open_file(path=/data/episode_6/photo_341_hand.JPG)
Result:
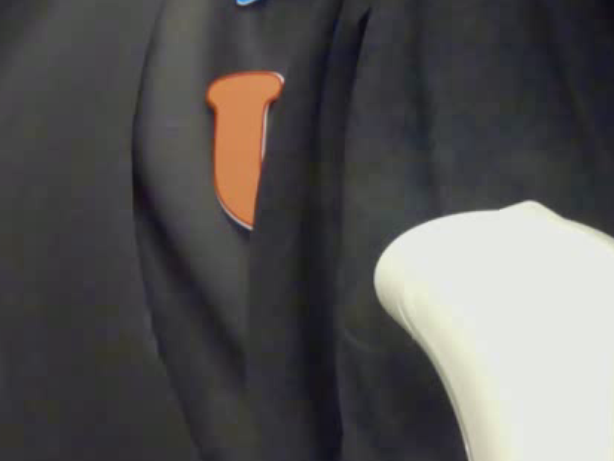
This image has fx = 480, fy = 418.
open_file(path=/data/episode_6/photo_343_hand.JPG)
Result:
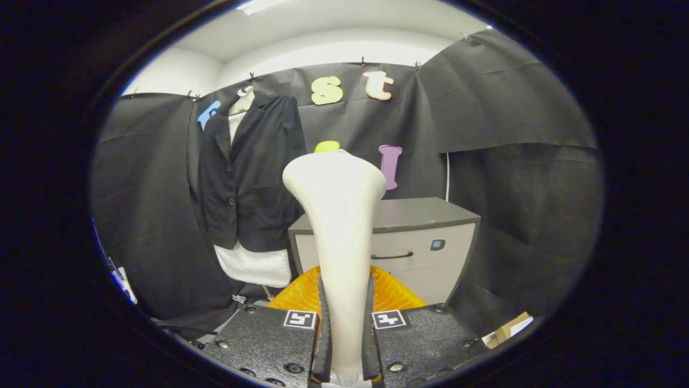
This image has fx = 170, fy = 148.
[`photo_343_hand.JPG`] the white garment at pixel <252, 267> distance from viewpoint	0.49 m.
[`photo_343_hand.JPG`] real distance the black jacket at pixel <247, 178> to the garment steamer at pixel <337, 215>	0.48 m.
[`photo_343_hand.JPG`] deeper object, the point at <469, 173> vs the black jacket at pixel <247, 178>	The point at <469, 173>.
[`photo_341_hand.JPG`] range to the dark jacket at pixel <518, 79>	0.17 m.
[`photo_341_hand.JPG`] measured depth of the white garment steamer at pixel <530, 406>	0.10 m.
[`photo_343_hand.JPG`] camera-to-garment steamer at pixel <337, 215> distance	0.12 m.
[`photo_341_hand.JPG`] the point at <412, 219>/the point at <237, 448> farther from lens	The point at <237, 448>.
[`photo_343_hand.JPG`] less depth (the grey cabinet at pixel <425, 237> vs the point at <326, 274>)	The point at <326, 274>.
